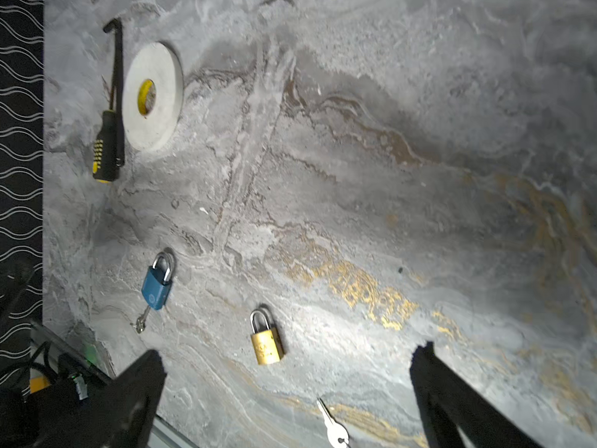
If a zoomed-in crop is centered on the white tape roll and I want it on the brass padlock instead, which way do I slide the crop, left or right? right
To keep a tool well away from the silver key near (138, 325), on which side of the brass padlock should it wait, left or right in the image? right
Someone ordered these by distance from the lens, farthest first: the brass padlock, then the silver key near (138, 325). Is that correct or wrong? wrong
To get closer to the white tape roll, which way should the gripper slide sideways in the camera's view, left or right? left
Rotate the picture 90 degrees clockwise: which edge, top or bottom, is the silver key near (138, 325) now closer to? top
